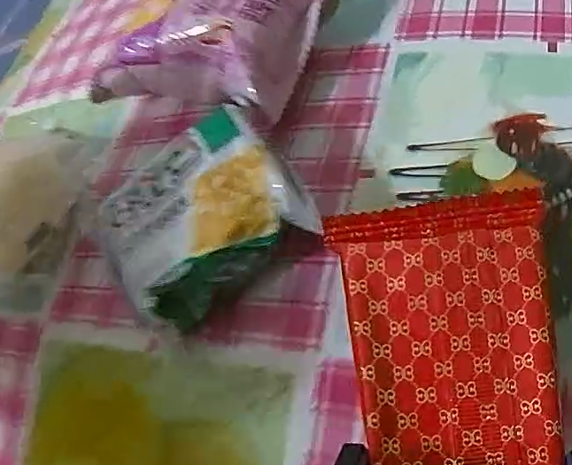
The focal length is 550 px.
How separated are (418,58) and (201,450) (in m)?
0.15

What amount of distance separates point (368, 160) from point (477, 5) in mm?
83

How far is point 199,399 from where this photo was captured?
0.537ft

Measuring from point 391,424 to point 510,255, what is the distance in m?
0.05

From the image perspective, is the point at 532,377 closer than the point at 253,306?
Yes

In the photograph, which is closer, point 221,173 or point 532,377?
point 532,377

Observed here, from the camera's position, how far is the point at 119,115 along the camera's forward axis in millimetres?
251

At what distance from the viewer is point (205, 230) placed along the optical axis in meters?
0.16

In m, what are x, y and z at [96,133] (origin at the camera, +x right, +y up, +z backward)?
(-0.095, 0.049, -0.254)

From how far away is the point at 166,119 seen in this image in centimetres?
23.5

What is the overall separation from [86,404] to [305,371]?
8.7cm

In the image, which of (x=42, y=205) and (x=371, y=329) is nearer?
(x=371, y=329)

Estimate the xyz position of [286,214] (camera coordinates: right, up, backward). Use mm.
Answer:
(0, 5, -155)

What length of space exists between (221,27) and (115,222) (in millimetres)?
78

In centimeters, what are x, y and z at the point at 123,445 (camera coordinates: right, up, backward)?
(-5.8, -6.6, -16.8)

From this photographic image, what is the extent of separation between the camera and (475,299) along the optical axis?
0.372 ft

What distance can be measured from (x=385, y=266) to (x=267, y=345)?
2.12 inches

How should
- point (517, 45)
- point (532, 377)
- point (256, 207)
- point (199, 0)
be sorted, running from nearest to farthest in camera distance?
point (532, 377)
point (256, 207)
point (517, 45)
point (199, 0)

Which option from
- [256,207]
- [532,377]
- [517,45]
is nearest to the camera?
[532,377]

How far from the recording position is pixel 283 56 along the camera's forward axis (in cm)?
19.3

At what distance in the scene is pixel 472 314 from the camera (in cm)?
11.3

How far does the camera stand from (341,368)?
149mm

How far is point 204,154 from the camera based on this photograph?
17.3cm
